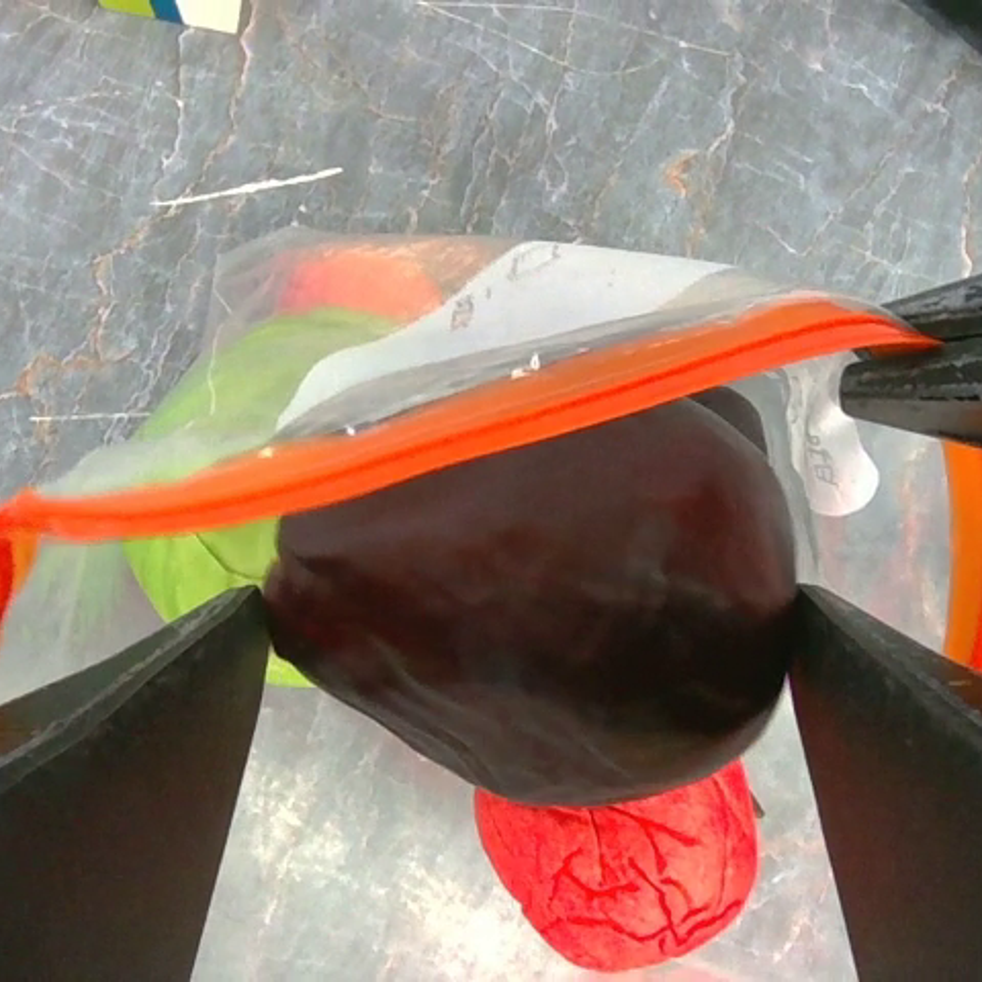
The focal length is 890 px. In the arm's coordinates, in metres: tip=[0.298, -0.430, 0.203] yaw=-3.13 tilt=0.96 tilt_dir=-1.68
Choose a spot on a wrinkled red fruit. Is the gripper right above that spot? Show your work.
Wrinkled red fruit: pixel (629, 874)
Spot straight below the gripper: (526, 603)
Error right in the image ≈ 0.027 m
Error up in the image ≈ -0.059 m
Image right, in the arm's axes = (cos(yaw), sin(yaw)) = (cos(-3.13), sin(-3.13)) = (-1.000, -0.012)
Image up, in the arm's axes = (-sin(yaw), cos(yaw)) = (0.012, -1.000)
Move = error right × image right + error up × image up = 0.027 × (-1.000, -0.012) + (-0.059) × (0.012, -1.000) = (-0.028, 0.059) m
Target = tip + move = (0.298, -0.430) + (-0.028, 0.059) = (0.270, -0.371) m
Distance to move = √((-0.028)² + 0.059²) = 0.065 m
Lined up (within 0.02 m)? 0.065 ≥ 0.02, so no
